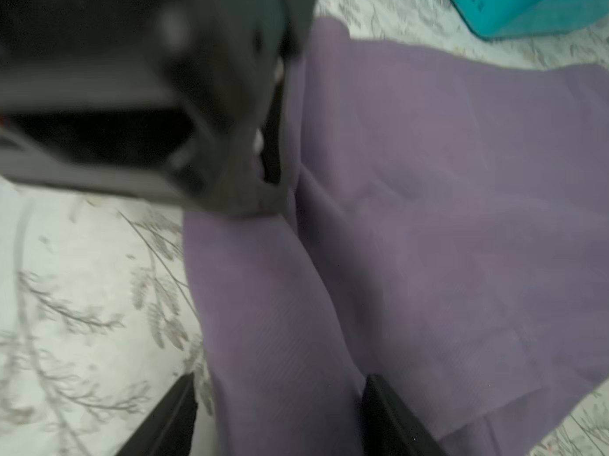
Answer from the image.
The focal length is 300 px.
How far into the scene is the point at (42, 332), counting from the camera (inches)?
4.2 in

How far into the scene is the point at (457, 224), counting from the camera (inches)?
6.5 in

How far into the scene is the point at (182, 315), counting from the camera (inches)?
4.9 in

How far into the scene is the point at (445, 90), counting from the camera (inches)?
8.6 in

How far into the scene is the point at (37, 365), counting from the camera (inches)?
4.0 in

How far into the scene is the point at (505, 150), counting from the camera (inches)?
8.5 in

